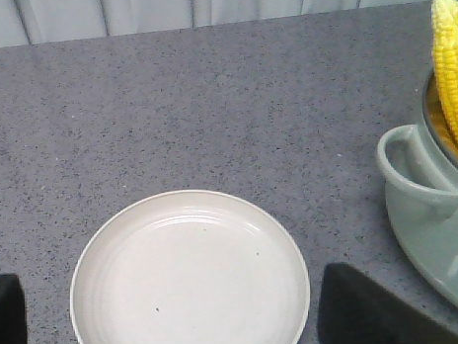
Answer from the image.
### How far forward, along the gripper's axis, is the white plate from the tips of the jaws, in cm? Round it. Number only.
25

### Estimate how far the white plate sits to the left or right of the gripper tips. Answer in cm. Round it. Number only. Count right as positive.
+2

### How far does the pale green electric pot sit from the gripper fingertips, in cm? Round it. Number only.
28

